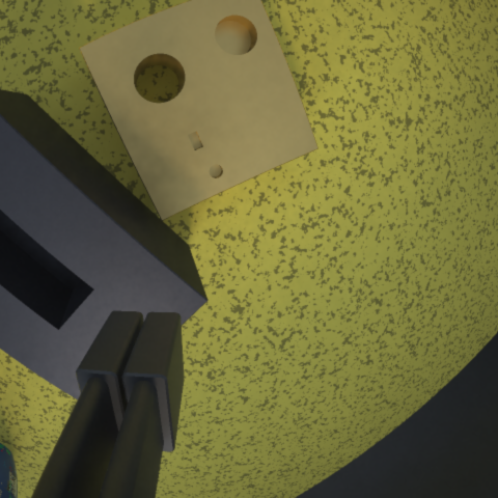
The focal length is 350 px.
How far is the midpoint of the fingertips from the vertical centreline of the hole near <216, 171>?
0.053 meters

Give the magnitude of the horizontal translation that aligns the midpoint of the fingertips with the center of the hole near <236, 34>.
0.114 meters

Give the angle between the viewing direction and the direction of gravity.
26 degrees

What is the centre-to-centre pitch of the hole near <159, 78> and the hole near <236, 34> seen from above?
0.041 meters

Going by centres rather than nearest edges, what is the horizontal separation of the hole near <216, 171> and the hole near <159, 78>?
0.051 meters

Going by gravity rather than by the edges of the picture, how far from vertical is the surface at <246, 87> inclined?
90 degrees

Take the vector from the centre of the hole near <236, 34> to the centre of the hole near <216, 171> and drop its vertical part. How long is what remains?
0.066 meters

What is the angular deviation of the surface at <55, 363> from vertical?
90 degrees

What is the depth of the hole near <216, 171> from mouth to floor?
0.004 meters

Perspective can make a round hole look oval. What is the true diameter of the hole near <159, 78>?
0.023 meters

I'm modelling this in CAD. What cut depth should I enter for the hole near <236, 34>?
0.010 meters

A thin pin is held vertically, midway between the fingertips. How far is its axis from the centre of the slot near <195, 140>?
0.060 meters

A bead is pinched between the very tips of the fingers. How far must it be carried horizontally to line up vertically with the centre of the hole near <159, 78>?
0.084 meters

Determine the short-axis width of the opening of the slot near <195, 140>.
0.004 meters

